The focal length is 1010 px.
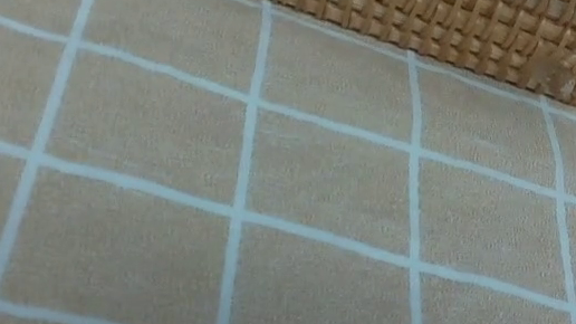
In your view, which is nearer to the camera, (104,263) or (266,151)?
(104,263)

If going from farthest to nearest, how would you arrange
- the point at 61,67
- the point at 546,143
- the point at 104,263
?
the point at 546,143
the point at 61,67
the point at 104,263

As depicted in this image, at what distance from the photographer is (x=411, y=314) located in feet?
0.787

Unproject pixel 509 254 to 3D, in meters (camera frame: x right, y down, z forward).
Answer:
(0.059, 0.025, 0.266)

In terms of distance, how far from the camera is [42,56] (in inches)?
9.66

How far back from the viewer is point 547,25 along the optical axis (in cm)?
29.5

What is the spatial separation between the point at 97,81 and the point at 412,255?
88 millimetres

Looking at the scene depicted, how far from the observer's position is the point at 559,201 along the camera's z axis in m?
0.288

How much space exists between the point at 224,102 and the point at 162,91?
0.053 feet

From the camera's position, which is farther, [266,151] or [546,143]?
[546,143]

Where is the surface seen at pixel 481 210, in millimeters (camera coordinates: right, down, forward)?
(53, 13, 272)

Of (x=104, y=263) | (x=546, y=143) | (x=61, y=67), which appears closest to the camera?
(x=104, y=263)

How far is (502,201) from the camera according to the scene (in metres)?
0.278

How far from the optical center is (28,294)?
0.206 metres

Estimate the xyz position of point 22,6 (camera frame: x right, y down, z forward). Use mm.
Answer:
(-64, -38, 253)

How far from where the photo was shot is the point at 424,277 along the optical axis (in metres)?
0.249

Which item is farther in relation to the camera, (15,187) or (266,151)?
(266,151)

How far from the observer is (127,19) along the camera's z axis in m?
0.264

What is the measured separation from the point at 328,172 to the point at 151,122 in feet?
0.153

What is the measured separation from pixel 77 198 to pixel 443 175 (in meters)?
0.102

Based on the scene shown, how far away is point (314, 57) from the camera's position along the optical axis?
284 mm

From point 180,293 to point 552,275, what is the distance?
106mm
